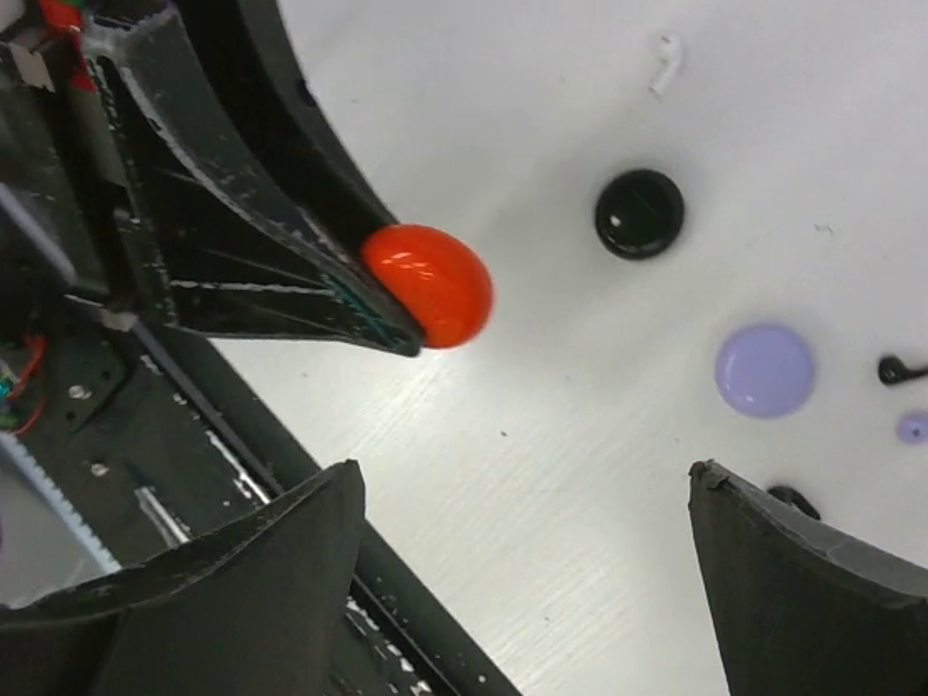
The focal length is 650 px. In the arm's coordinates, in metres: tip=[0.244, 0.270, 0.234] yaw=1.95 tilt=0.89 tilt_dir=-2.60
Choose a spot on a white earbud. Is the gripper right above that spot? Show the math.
White earbud: pixel (668, 45)
Spot straight below the gripper: (604, 424)
Offset right in the image ≈ 0.036 m
Offset up in the image ≈ 0.209 m
Image right, in the arm's axes = (cos(yaw), sin(yaw)) = (cos(1.95), sin(1.95)) = (-0.370, 0.929)
Image up, in the arm's axes = (-sin(yaw), cos(yaw)) = (-0.929, -0.370)
Move = offset right × image right + offset up × image up = 0.036 × (-0.370, 0.929) + 0.209 × (-0.929, -0.370) = (-0.207, -0.044) m
Target = tip + move = (0.244, 0.270) + (-0.207, -0.044) = (0.037, 0.226) m
Length of the move = √((-0.207)² + (-0.044)²) = 0.212 m
Lined up (within 0.02 m)? 0.212 ≥ 0.02, so no
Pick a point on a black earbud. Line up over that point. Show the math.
Black earbud: pixel (893, 373)
Spot straight below the gripper: (604, 424)
Offset right in the image ≈ 0.150 m
Offset up in the image ≈ 0.027 m
Image right, in the arm's axes = (cos(yaw), sin(yaw)) = (cos(1.95), sin(1.95)) = (-0.370, 0.929)
Image up, in the arm's axes = (-sin(yaw), cos(yaw)) = (-0.929, -0.370)
Move = offset right × image right + offset up × image up = 0.150 × (-0.370, 0.929) + 0.027 × (-0.929, -0.370) = (-0.081, 0.129) m
Target = tip + move = (0.244, 0.270) + (-0.081, 0.129) = (0.163, 0.399) m
Length of the move = √((-0.081)² + 0.129²) = 0.152 m
Lined up already (within 0.02 m)? 0.152 ≥ 0.02, so no
